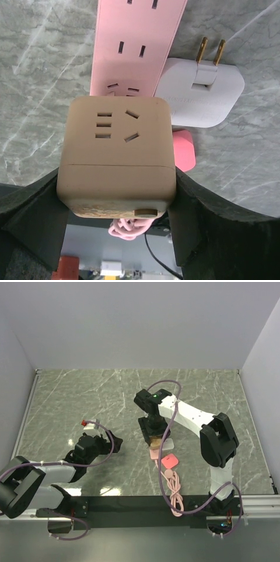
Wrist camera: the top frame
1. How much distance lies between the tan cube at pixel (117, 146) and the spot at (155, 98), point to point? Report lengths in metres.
0.036 metres
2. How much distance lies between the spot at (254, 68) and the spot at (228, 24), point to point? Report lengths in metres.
0.045 metres
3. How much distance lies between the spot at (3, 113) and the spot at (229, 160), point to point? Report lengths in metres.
0.246 metres
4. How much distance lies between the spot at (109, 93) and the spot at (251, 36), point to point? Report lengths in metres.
0.104 metres
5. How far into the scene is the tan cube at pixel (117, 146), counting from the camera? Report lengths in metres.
0.110 metres
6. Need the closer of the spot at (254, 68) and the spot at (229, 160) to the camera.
The spot at (254, 68)
